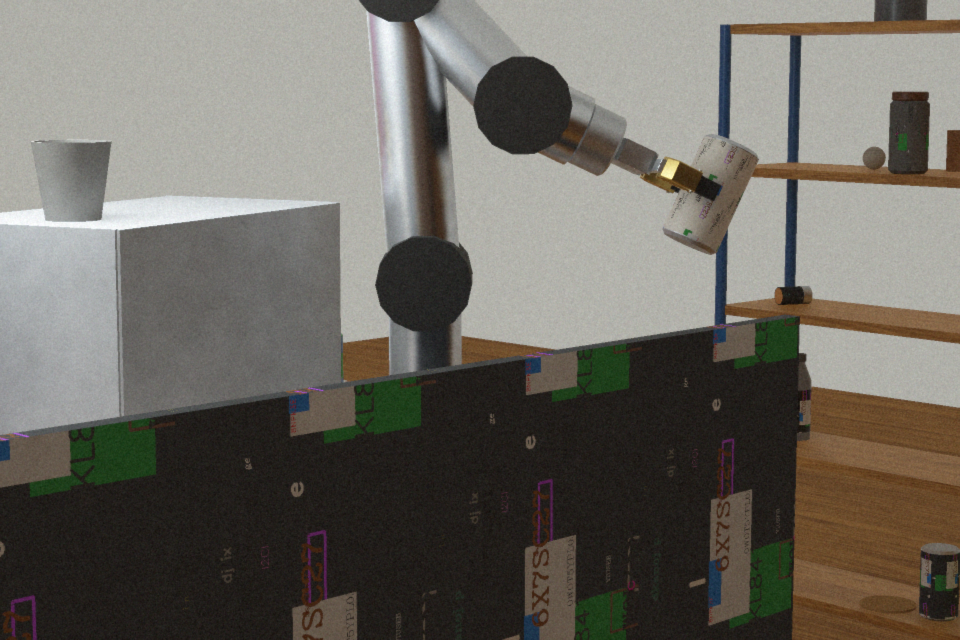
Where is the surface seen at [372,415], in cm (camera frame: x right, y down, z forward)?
(-9.2, 8.2, 160.8)

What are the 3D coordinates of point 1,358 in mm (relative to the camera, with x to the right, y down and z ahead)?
(-489, 39, 1913)

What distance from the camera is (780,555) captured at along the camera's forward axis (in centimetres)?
205.9

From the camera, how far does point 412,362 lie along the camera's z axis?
2078mm

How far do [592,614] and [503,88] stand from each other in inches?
22.25

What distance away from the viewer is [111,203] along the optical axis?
218.7 cm

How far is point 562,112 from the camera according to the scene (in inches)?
78.73

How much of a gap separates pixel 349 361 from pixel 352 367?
0.520 feet

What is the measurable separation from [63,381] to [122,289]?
0.120 m

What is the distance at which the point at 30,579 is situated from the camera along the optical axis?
138.1cm

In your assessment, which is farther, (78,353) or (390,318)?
(390,318)

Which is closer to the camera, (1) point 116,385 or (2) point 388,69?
(1) point 116,385

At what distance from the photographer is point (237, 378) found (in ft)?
6.670

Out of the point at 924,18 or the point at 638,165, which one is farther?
the point at 924,18

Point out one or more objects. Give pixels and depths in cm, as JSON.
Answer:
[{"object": "cup", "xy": [72, 178], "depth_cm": 190.8}]

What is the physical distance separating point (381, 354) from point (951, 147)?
4908mm

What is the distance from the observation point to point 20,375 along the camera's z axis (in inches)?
74.99

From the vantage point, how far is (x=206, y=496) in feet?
4.887
